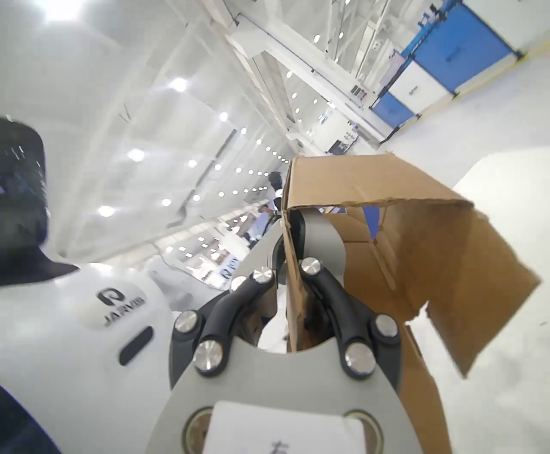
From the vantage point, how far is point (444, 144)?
3.01 metres

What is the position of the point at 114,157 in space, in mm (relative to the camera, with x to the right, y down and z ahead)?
(-3089, -1134, 3585)

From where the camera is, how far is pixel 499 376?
271mm

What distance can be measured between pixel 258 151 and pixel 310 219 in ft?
24.81

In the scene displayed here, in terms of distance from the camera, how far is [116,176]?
3.83 metres

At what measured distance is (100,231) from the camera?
415.8cm

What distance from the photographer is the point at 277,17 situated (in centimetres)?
397.5

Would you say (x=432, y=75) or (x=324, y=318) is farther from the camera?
(x=432, y=75)

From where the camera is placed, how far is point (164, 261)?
1.725 feet

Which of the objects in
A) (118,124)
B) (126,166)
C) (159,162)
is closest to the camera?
(118,124)

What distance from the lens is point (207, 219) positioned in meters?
7.06

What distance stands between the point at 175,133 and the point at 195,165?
1169 millimetres

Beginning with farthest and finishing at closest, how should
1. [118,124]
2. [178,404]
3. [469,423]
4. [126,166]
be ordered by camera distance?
[126,166], [118,124], [469,423], [178,404]

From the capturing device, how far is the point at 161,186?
4.92m

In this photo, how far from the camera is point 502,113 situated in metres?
2.21

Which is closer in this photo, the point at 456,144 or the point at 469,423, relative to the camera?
the point at 469,423

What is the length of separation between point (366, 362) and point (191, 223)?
725.7 centimetres

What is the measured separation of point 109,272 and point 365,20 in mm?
7764

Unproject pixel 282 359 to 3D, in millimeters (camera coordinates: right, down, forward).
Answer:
(0, 41, 60)

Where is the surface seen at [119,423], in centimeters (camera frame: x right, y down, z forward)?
(-19.4, 24.1, 21.4)

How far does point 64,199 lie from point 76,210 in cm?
32.4

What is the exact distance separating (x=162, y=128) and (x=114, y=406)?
16.198ft
